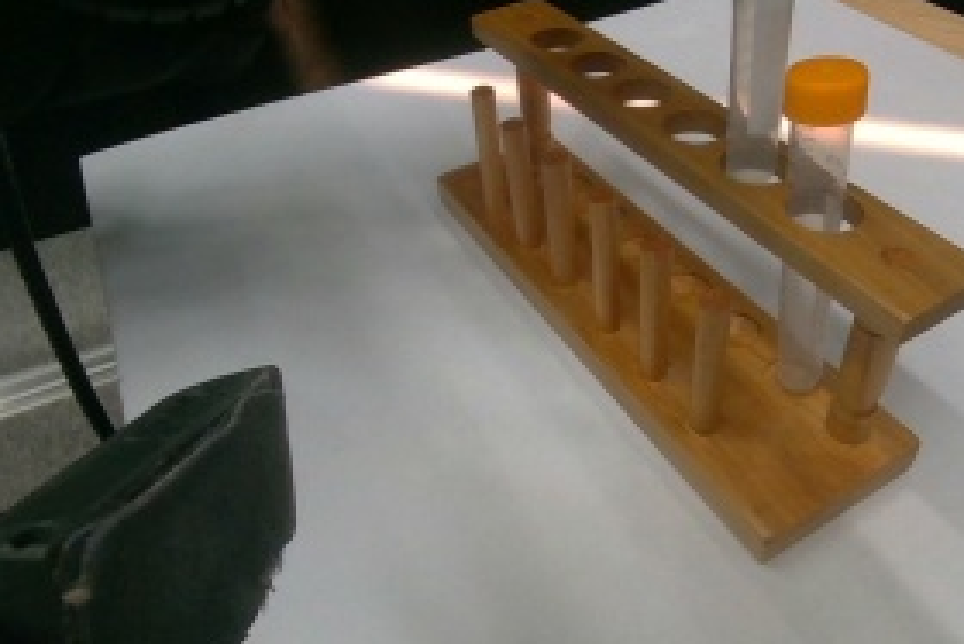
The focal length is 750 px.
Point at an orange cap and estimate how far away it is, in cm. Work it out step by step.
Location: (828, 77)
Edge pixels: (786, 91), (865, 91)
Size in pixels = 865 - 786 = 79 px
Actual size ≈ 1.9 cm
Depth = focal length × actual size / size in pixels = 750 × 1.9 / 79 = 18.0 cm
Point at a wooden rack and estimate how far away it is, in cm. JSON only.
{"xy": [783, 452], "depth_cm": 24.3}
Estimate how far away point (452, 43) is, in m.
1.253
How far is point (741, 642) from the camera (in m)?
0.215
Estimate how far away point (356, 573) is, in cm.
23.6
